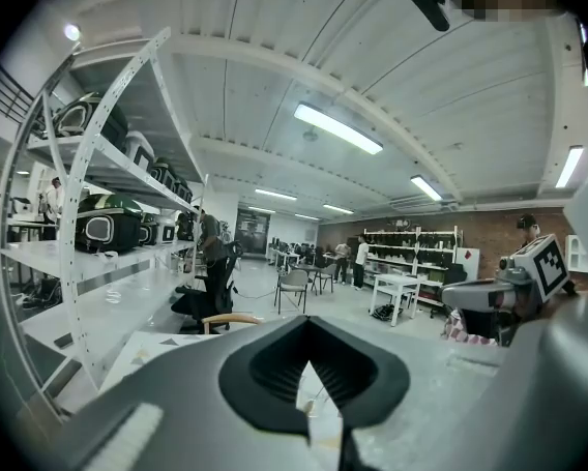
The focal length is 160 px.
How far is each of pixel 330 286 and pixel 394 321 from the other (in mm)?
2245

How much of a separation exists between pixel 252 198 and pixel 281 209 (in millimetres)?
988

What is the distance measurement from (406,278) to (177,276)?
11.338 feet

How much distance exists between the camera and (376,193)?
3.904 m

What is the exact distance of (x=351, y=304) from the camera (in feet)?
9.608

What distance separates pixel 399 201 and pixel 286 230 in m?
3.378

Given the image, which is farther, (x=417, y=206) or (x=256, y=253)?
(x=256, y=253)

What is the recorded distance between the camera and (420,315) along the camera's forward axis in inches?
92.05

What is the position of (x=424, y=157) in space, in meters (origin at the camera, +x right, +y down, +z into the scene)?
(1.942, -1.190, 1.762)

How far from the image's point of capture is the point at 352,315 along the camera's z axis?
2.468 m

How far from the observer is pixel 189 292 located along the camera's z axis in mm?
1186

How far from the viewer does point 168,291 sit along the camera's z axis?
108.8cm

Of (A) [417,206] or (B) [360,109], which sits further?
(A) [417,206]

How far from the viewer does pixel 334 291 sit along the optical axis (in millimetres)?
3758

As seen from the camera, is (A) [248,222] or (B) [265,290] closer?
(B) [265,290]

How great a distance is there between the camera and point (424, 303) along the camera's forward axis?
2912mm

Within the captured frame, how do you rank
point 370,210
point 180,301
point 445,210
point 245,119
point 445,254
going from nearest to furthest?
point 180,301
point 245,119
point 445,254
point 445,210
point 370,210

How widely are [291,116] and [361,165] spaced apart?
1675mm

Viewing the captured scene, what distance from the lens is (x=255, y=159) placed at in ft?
9.546

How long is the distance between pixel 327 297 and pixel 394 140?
3.165 meters

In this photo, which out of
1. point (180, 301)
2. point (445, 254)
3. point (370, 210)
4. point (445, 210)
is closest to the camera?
point (180, 301)

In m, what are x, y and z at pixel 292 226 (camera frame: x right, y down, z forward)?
(-0.049, -0.286, 4.771)

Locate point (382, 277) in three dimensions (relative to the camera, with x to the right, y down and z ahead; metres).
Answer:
(1.557, 0.752, 2.458)
